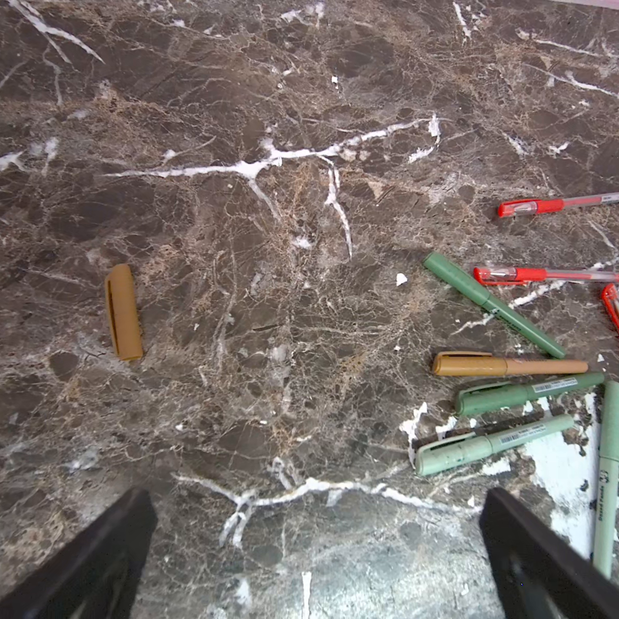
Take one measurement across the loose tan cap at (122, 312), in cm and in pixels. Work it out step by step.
Actual span: about 5.9 cm
Edge pixels: (116, 265), (129, 360)
Span in pixels = sqrt((129 - 116)^2 + (360 - 265)^2) = 96 px
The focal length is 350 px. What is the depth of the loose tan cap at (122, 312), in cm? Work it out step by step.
Distance = focal length * actual span / span in pixels = 350 * 5.9 / 96 = 21.5 cm
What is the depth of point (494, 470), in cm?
26.0
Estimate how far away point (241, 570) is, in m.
0.214
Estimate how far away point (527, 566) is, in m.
0.075
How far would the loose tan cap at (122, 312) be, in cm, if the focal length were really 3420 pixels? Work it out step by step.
Distance = focal length * actual span / span in pixels = 3420 * 5.9 / 96 = 210.2 cm
